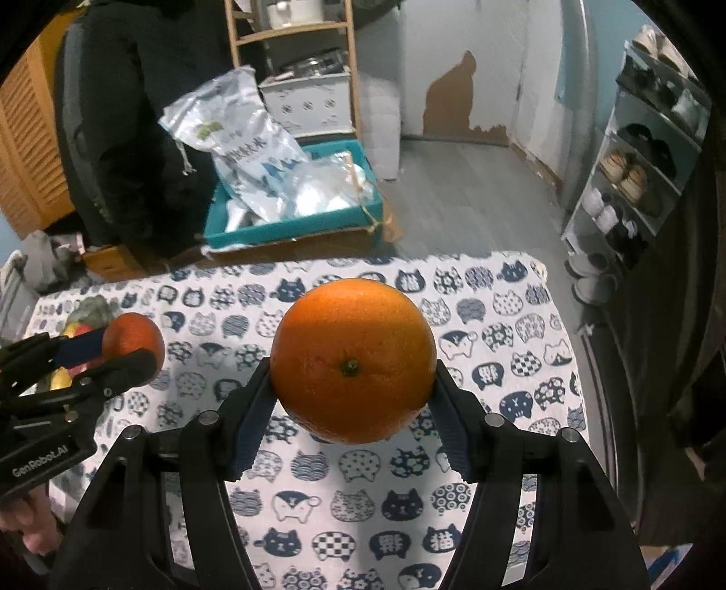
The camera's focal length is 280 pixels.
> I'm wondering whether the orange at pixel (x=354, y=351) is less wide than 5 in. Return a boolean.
true
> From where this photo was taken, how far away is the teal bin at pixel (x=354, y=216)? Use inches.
19.7 in
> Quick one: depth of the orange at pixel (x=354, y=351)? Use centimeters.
8.4 cm
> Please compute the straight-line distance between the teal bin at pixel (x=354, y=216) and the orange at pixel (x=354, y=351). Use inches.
17.6 in
